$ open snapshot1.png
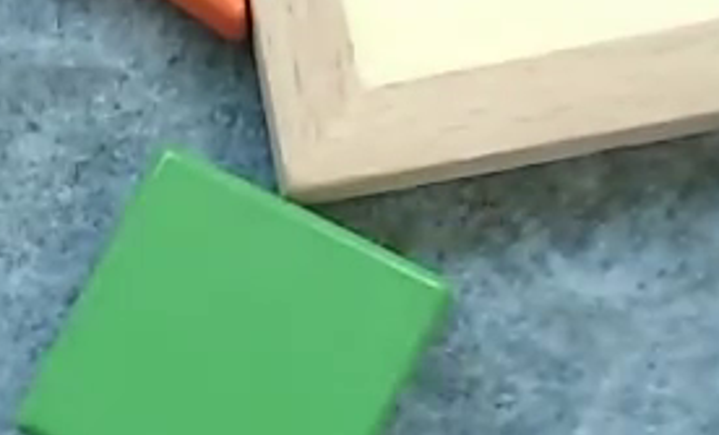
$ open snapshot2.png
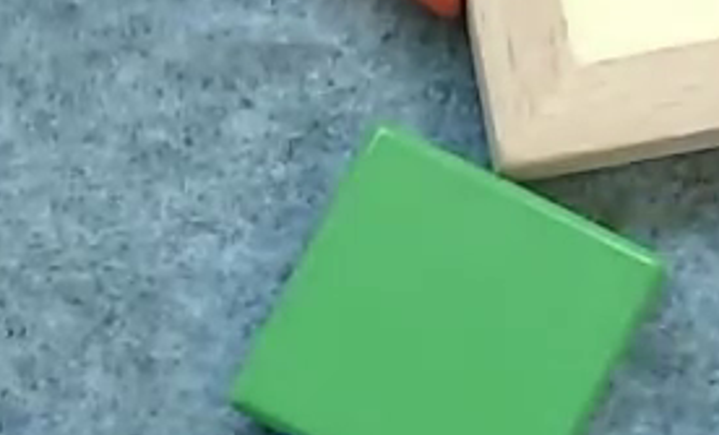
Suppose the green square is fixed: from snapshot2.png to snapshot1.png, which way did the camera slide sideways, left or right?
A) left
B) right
B) right
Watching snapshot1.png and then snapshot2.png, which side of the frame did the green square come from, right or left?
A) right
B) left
B) left
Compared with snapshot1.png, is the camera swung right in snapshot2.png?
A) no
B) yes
A) no
